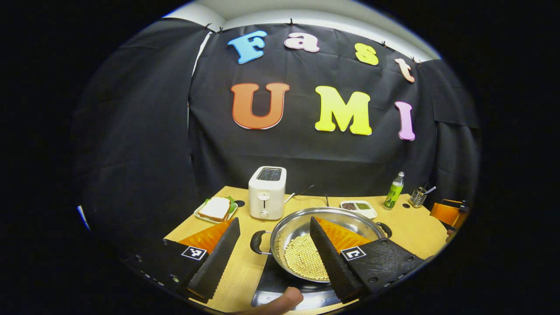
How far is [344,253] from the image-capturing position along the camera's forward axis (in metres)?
0.06

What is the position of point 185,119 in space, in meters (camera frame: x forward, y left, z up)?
(0.595, 0.491, 0.244)

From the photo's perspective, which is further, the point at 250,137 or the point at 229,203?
the point at 250,137

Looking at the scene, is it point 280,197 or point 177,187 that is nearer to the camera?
point 280,197

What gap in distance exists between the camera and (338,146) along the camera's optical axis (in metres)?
0.66

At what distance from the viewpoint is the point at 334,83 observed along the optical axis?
62.0 cm

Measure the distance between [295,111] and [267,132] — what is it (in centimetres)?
18.3

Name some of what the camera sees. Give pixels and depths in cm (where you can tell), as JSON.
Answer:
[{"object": "plate", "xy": [202, 215], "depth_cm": 35.6}, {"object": "steel pot", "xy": [291, 227], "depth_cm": 28.4}, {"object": "black induction cooktop", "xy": [273, 291]}, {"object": "white toaster", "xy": [267, 191], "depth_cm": 39.3}, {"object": "wooden table", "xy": [411, 227]}]

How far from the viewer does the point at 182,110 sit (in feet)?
1.84

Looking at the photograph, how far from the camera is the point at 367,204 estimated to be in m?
0.50

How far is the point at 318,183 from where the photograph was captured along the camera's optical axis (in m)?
0.69

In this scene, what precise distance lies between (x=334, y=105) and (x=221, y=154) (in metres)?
0.66

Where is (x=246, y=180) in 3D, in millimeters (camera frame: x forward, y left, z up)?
(705, 162, -125)

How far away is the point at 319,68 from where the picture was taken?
60.8 cm

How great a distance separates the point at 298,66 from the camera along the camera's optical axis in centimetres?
61.2

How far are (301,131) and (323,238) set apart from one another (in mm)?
616

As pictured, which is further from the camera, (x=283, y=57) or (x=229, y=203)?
(x=283, y=57)

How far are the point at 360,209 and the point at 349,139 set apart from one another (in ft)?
1.31
